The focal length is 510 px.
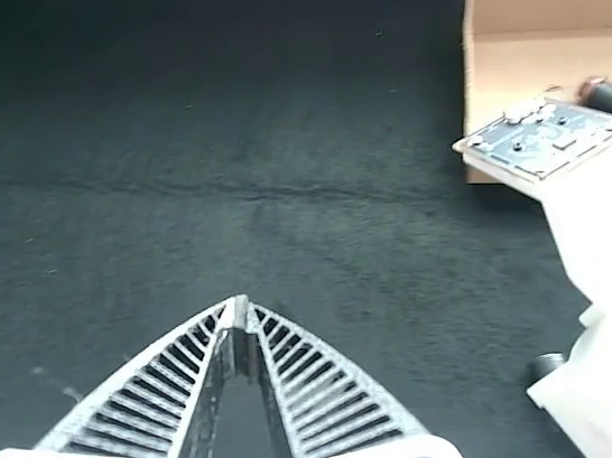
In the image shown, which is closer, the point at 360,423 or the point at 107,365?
the point at 360,423

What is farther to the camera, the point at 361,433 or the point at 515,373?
the point at 515,373

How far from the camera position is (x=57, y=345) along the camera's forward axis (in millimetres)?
310

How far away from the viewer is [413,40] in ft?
1.397

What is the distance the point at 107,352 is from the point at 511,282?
0.241 meters

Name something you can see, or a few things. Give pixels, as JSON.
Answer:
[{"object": "box", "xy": [497, 46]}]

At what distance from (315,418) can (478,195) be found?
271 millimetres

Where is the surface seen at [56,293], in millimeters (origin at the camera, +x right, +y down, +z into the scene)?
(-164, 43, 331)

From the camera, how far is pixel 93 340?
308mm

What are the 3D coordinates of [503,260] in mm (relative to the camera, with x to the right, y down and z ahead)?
(116, 18, 306)

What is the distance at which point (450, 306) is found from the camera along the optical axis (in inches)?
11.45

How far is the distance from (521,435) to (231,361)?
0.635ft

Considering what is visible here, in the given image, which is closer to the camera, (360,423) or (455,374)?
(360,423)

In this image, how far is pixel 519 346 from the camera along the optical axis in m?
0.278

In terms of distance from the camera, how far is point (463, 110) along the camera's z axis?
0.379m

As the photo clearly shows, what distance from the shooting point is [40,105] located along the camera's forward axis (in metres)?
0.443

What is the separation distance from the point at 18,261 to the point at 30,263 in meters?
0.011

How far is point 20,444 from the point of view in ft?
0.918
